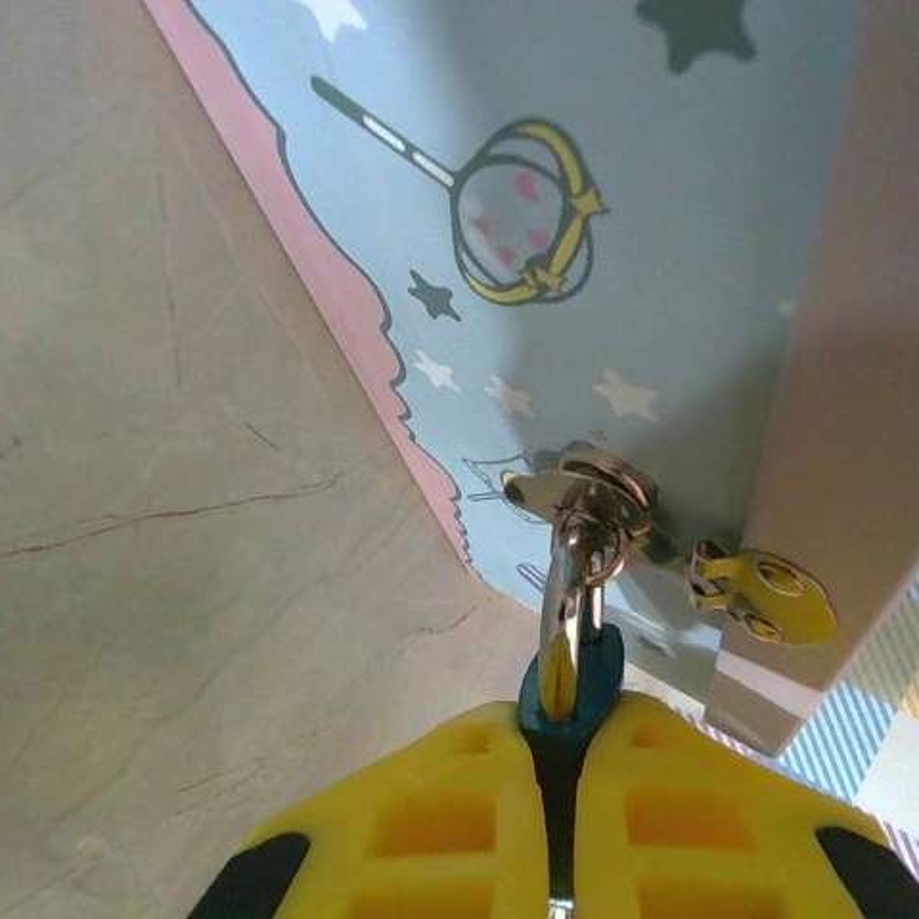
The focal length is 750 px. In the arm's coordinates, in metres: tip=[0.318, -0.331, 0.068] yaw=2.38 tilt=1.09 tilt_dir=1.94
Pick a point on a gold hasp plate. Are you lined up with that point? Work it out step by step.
Gold hasp plate: at (772, 598)
Spot straight below the gripper: (271, 584)
Error right in the image ≈ 0.018 m
Error up in the image ≈ 0.022 m
Image right, in the arm's axes = (cos(yaw), sin(yaw)) = (cos(2.38), sin(2.38)) = (-0.724, 0.690)
Image up, in the arm's axes = (-sin(yaw), cos(yaw)) = (-0.690, -0.724)
Move = error right * image right + error up * image up = 0.018 * (-0.724, 0.690) + 0.022 * (-0.690, -0.724) = (-0.028, -0.004) m
New position = tip + move = (0.318, -0.331) + (-0.028, -0.004) = (0.290, -0.335) m
Length of the move = sqrt((-0.028)^2 + (-0.004)^2) = 0.028 m
Lined up (within 0.02 m)? 0.028 >= 0.02, so no
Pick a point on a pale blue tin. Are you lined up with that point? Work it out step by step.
Pale blue tin: at (600, 230)
Spot straight below the gripper: (271, 584)
Error right in the image ≈ 0.013 m
Error up in the image ≈ 0.063 m
Image right, in the arm's axes = (cos(yaw), sin(yaw)) = (cos(2.38), sin(2.38)) = (-0.724, 0.690)
Image up, in the arm's axes = (-sin(yaw), cos(yaw)) = (-0.690, -0.724)
Move = error right * image right + error up * image up = 0.013 * (-0.724, 0.690) + 0.063 * (-0.690, -0.724) = (-0.053, -0.037) m
New position = tip + move = (0.318, -0.331) + (-0.053, -0.037) = (0.265, -0.368) m
Length of the move = sqrt((-0.053)^2 + (-0.037)^2) = 0.065 m
Lined up (within 0.02 m)? 0.065 >= 0.02, so no
